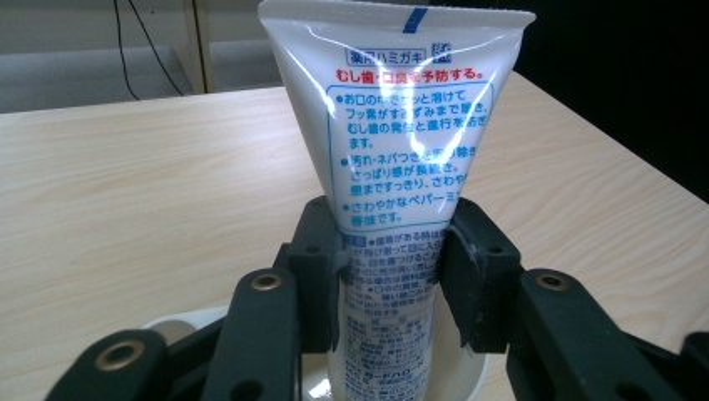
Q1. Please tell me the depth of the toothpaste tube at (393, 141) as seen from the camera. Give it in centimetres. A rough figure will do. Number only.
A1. 8

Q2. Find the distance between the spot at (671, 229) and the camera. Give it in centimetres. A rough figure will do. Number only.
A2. 34

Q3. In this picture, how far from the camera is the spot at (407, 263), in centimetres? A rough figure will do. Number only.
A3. 9

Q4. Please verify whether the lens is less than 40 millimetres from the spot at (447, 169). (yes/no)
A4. No.

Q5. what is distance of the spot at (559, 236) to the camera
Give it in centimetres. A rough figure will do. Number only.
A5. 31

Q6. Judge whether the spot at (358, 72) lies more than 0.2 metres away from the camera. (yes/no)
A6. No.

